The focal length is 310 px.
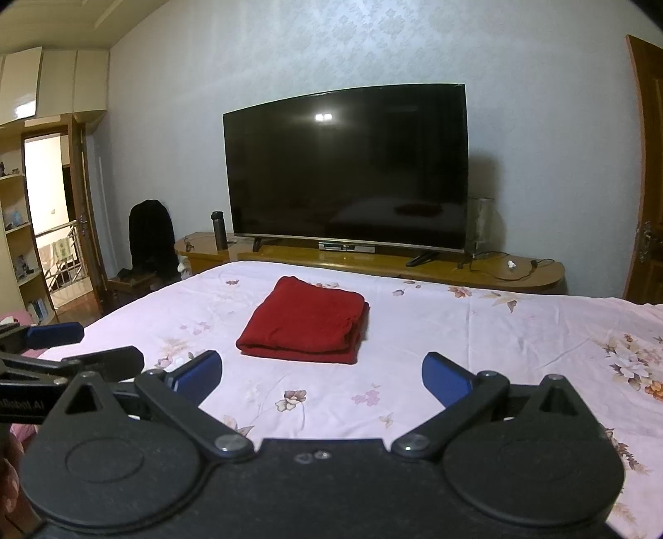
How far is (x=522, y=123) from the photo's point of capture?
106.8cm

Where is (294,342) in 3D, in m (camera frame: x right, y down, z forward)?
(-0.054, 0.104, 0.550)

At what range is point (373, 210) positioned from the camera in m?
1.296

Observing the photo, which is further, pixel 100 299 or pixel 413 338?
pixel 100 299

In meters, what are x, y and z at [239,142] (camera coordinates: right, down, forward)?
(-0.440, -0.729, 1.449)

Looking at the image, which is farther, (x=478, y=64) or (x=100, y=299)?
(x=100, y=299)

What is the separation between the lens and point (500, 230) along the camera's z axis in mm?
1307

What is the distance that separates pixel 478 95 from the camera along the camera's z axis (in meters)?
1.111

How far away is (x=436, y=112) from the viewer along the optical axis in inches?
40.20

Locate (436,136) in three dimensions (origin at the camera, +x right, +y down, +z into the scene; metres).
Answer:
(0.433, -0.576, 1.061)

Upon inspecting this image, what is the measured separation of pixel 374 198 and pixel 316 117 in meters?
0.448

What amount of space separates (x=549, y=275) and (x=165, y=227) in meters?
2.561

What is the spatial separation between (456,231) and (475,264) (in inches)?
6.74

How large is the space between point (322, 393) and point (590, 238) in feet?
4.864

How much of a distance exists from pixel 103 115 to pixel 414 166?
3224mm

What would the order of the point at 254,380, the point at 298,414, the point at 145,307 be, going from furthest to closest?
1. the point at 145,307
2. the point at 254,380
3. the point at 298,414

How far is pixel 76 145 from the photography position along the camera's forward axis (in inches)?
88.97

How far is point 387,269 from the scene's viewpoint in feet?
3.985

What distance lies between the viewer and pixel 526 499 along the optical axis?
0.115 ft

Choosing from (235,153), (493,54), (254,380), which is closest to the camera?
(254,380)

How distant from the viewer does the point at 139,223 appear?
2268mm

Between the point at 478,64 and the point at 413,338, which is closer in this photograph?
the point at 413,338

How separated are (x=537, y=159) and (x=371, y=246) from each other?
2.989 feet
